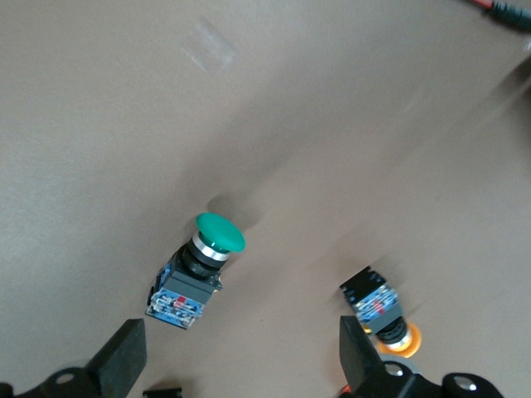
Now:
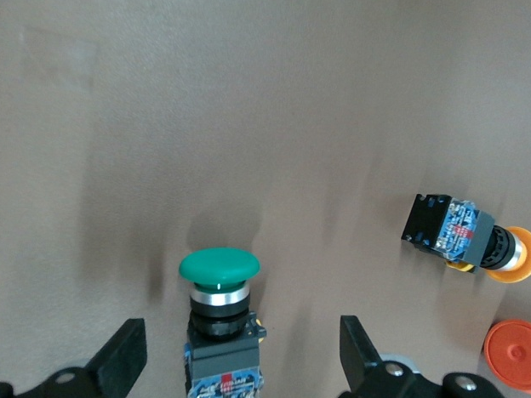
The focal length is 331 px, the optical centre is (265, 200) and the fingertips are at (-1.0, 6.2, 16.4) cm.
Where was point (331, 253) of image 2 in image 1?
[290, 266]
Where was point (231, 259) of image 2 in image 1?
[230, 233]
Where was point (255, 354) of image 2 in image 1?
[207, 296]
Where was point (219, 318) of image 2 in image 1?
[200, 262]
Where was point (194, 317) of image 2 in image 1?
[186, 252]
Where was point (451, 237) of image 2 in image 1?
[368, 306]
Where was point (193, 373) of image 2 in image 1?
[165, 284]
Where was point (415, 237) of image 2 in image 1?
[348, 291]
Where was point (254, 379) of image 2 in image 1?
[195, 310]
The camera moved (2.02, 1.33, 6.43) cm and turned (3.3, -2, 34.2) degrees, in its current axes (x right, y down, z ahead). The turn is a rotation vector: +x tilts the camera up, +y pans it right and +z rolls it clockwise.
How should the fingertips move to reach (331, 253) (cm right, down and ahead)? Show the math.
In image 1: (290, 266)
Lens distortion: small
With the camera's turn undone = (290, 266) rotated by (-3.3, 2, -34.2) degrees = (340, 256)
Shift in x = 340 - 331 = 9 px, too small to triangulate
Estimated depth: about 19.9 cm
Right of the camera = (x - centre x) * depth / focal length = (331 - 265) * 19.9 / 331 = 4.0 cm
Down from the camera = (y - centre y) * depth / focal length = (253 - 200) * 19.9 / 331 = 3.2 cm
Offset = (right, down, depth) - fingertips = (4.0, 3.2, 19.9) - (-1.0, 6.2, 16.4) = (5.0, -3.0, 3.5) cm
Between the fingers? no
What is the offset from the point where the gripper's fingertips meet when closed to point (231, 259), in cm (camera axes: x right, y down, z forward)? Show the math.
In image 1: (230, 233)
Lens distortion: small
With the camera's turn undone = (230, 233) rotated by (-3.3, 2, -34.2) degrees = (271, 262)
Shift in x = 271 - 231 = 40 px
Pixels from centre = 271 - 265 = 6 px
Depth = (focal length * move right - pixels from centre * move ahead) / shift = (331 * 2.02 - 6 * 6.43) / 40 = (668.62 - 38.58) / 40 = 630.04 / 40 = 15.8 cm
Right of the camera = (x - centre x) * depth / focal length = (231 - 265) * 15.8 / 331 = -1.6 cm
Down from the camera = (y - centre y) * depth / focal length = (259 - 200) * 15.8 / 331 = 2.8 cm
Offset = (right, down, depth) - fingertips = (-1.6, 2.8, 15.8) - (-1.0, 6.2, 16.4) = (-0.6, -3.4, -0.6) cm
Between the fingers? no
